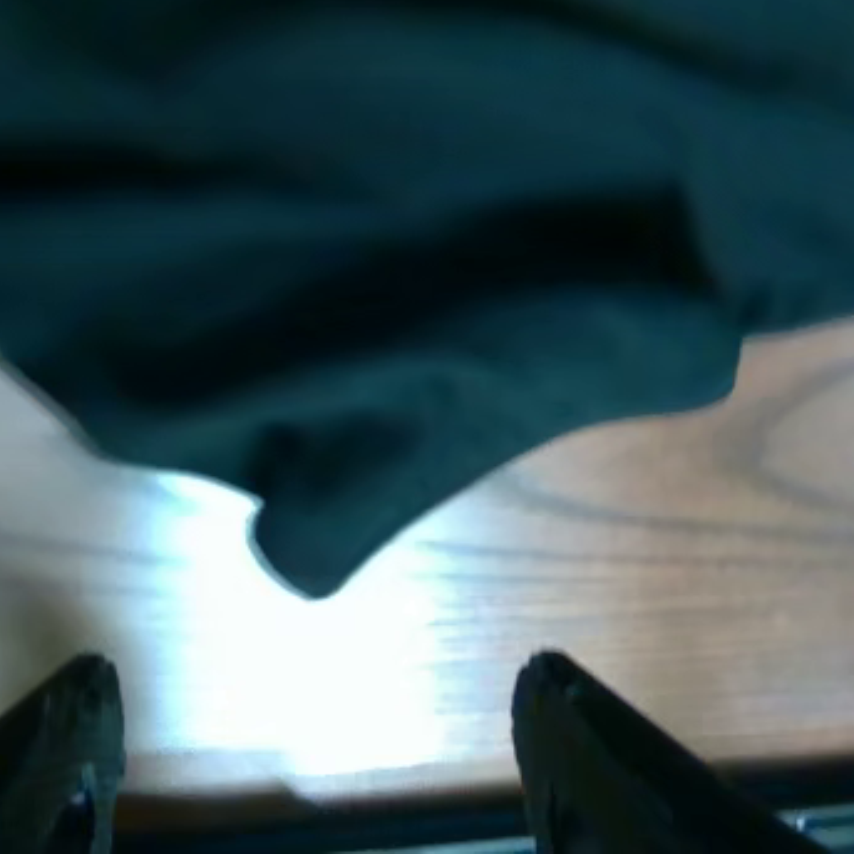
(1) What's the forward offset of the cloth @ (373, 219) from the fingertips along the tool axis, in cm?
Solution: About 15 cm along the axis.
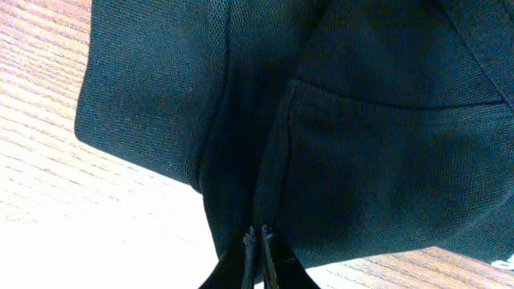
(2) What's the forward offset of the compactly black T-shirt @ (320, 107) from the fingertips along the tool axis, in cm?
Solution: About 4 cm along the axis.
